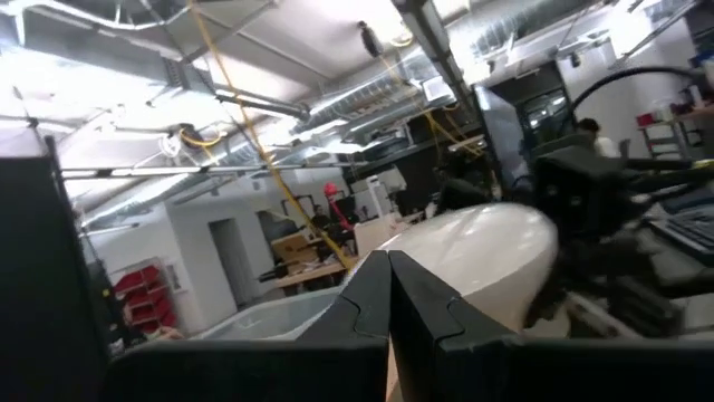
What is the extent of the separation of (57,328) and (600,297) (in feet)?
3.445

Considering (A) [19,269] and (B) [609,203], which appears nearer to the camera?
(B) [609,203]

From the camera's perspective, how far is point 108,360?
0.862 m

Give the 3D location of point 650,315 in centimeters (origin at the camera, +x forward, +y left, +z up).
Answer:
(20.4, -16.6, -6.3)

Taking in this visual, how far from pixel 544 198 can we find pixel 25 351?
41.31 inches

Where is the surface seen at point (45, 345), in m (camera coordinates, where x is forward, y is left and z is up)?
(0.796, 0.700, -0.313)

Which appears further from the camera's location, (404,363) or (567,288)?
(567,288)

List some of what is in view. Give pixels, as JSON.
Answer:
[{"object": "bulb", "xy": [480, 251]}]

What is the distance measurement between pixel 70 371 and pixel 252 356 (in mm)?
1080

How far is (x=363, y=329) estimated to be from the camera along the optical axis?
2.38 inches

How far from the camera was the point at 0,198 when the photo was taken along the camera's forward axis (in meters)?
0.799

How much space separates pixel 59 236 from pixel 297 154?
14.167ft

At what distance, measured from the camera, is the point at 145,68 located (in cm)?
244.4

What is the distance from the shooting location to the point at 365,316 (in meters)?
0.065

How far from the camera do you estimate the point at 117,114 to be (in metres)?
2.839

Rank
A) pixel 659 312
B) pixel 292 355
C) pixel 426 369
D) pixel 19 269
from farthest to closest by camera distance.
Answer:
pixel 19 269 > pixel 659 312 > pixel 426 369 > pixel 292 355

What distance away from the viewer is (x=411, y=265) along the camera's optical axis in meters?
0.092

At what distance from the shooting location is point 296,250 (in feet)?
8.828
